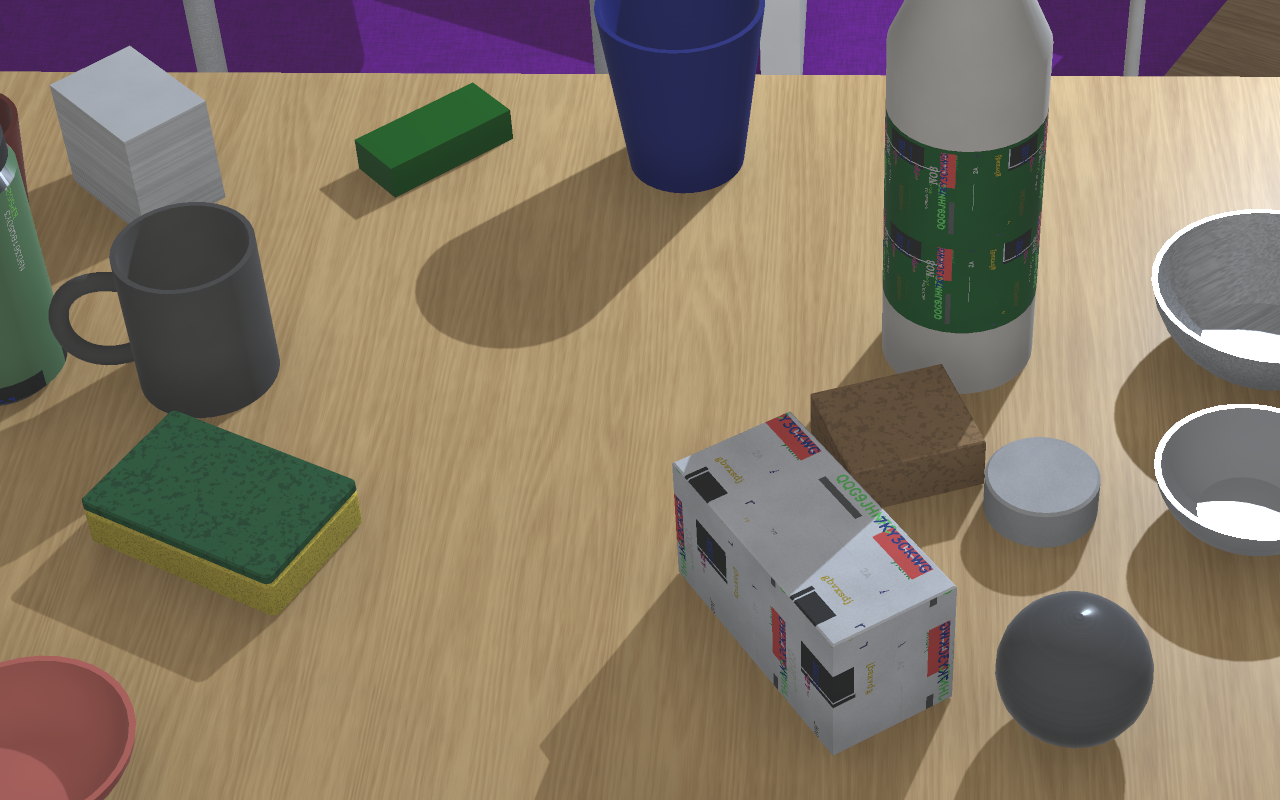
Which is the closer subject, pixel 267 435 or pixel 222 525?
pixel 222 525

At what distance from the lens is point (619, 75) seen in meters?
1.342

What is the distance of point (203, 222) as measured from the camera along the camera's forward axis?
127.5 centimetres

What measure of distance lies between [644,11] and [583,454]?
0.283 m

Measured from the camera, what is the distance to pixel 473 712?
1119mm

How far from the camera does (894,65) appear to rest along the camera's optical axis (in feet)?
3.779

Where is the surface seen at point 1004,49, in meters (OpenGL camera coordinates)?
(0.163, 0.157, -1.127)

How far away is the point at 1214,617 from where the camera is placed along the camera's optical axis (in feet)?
3.733

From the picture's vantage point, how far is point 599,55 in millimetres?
2462

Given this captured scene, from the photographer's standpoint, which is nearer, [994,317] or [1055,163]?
[994,317]

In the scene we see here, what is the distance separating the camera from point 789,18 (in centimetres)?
247.7

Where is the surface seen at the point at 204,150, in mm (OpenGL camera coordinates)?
(-238, 136, -1379)

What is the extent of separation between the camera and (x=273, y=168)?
1.424 meters

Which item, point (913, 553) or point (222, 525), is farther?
point (222, 525)

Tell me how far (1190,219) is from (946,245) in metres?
0.215

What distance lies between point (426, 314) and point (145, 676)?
10.65 inches

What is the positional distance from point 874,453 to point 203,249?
0.362 m
